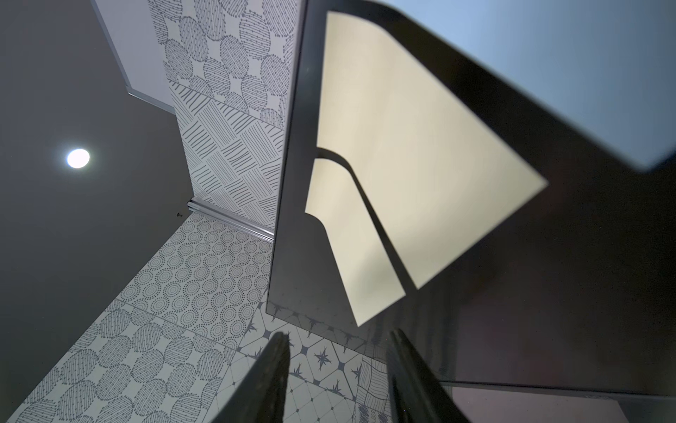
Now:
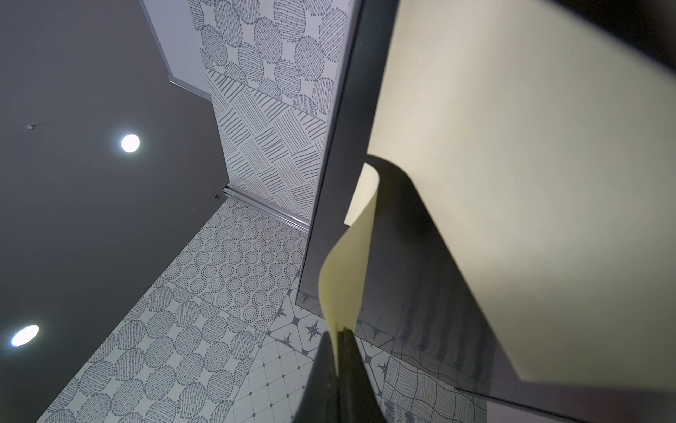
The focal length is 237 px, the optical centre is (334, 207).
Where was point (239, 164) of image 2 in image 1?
[205, 177]
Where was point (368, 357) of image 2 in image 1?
[341, 364]
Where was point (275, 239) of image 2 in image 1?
[244, 253]
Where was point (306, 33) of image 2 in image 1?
[271, 52]
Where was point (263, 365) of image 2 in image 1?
[233, 383]
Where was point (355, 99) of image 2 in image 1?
[301, 102]
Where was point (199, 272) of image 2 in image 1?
[160, 291]
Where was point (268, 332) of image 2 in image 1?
[238, 348]
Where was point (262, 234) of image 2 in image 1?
[230, 248]
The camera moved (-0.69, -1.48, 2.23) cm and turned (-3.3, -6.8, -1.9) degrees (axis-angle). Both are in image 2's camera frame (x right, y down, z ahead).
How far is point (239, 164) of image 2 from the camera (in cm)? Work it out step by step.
Same point in image 1: (205, 177)
Lens distortion: small
Corrected for the turn = (205, 177) rotated by (3.3, 6.8, 1.9) degrees = (240, 161)
Parallax in y = 161 - 164 = -3 px, too small to triangulate
Depth by eye ≈ 74.9 cm
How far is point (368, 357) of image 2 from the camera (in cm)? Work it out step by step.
Same point in image 1: (341, 364)
Lens distortion: small, but non-square pixels can throw off triangulation
Depth by eye ≈ 64.6 cm
